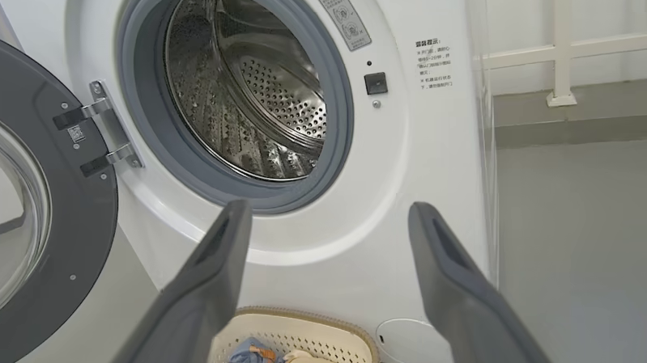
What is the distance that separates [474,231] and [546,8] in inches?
33.95

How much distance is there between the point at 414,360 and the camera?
23.49 inches

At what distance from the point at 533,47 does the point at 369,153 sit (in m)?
0.863

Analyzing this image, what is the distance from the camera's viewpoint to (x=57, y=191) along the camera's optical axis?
0.514 m

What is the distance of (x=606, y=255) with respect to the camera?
2.392 ft

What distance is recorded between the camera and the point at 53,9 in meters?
0.476

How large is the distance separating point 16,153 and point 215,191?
0.813ft

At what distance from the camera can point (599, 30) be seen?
0.990 m

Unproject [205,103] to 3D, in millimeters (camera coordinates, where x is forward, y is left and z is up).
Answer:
(787, 239, 158)

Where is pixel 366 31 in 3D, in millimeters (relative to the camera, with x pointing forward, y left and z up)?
(375, -42, 145)

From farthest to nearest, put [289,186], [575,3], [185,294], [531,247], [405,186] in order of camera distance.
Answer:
[575,3] → [531,247] → [289,186] → [405,186] → [185,294]

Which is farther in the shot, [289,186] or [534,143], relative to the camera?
[534,143]

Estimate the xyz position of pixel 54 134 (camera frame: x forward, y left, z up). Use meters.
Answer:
(0.502, 0.351, 0.061)

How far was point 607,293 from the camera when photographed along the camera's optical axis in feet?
2.182

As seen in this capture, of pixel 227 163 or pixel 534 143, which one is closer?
pixel 227 163

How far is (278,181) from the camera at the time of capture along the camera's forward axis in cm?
57.3

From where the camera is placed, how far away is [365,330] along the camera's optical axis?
0.597 meters

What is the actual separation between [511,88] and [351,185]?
0.888 m

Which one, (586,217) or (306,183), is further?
(586,217)

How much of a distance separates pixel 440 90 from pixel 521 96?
934 millimetres

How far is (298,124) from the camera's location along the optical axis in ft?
2.738

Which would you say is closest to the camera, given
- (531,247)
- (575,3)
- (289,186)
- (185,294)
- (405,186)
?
(185,294)

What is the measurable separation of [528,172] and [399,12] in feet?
2.647
